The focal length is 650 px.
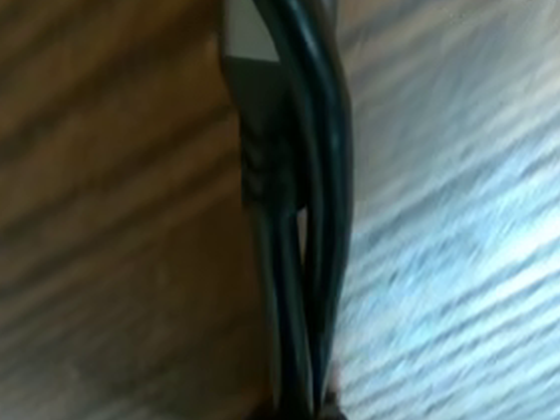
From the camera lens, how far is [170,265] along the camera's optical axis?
0.083 metres

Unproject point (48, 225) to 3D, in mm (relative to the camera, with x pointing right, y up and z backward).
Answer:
(-28, -2, -80)

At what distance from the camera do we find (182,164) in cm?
7.7

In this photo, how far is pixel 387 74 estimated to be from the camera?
7.3 cm

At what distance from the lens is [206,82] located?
73 mm

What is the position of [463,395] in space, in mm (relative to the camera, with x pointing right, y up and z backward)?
(27, -27, -94)

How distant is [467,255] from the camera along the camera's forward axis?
3.29 inches

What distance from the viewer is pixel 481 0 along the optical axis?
0.229 feet

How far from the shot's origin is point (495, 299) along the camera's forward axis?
0.284 ft

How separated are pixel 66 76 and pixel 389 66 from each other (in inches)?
1.41

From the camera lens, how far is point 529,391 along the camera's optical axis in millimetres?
94

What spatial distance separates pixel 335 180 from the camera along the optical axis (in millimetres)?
75

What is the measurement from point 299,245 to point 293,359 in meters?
0.016

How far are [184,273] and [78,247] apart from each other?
0.013m

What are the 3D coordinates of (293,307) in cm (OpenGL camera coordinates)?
(0.2, -1.3, -8.4)
